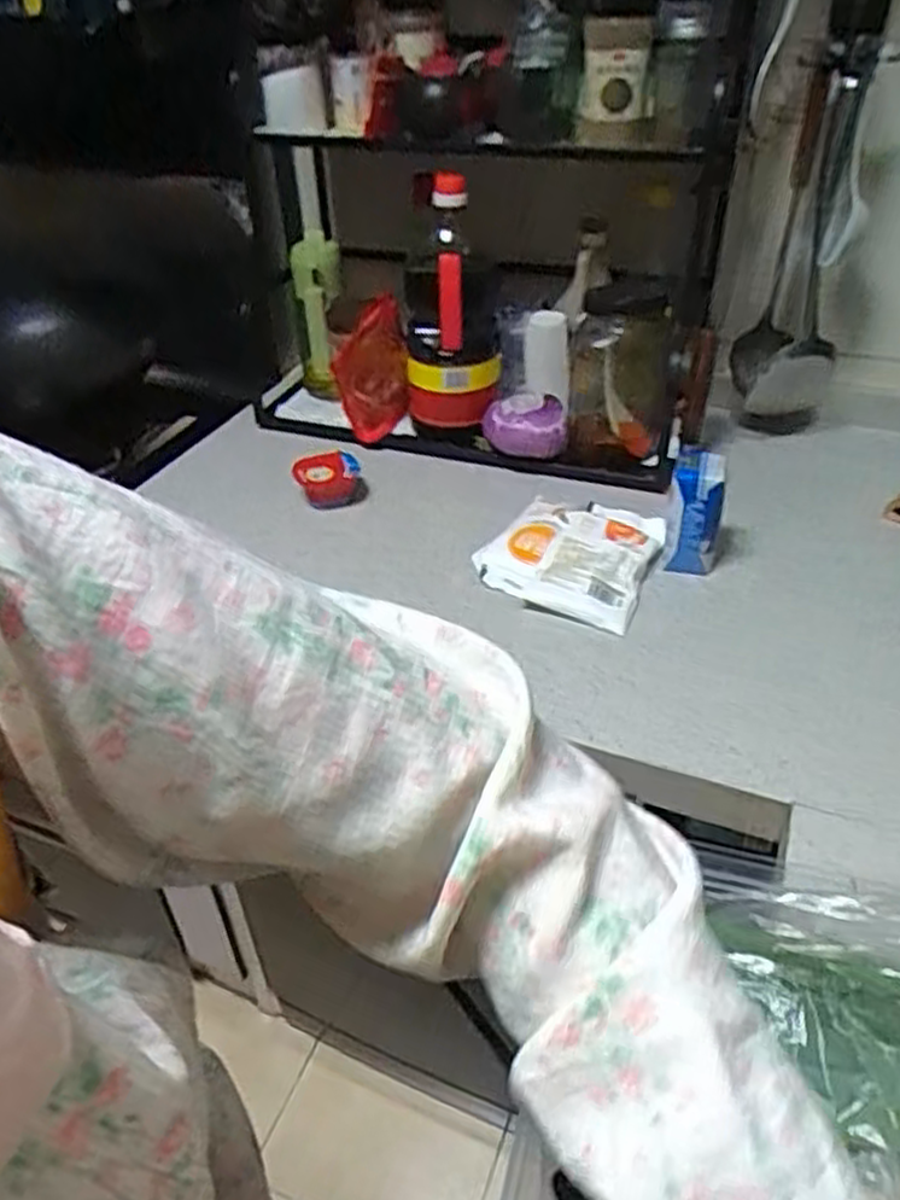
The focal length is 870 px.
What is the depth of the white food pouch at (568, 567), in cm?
82.2
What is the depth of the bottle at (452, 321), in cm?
95.5
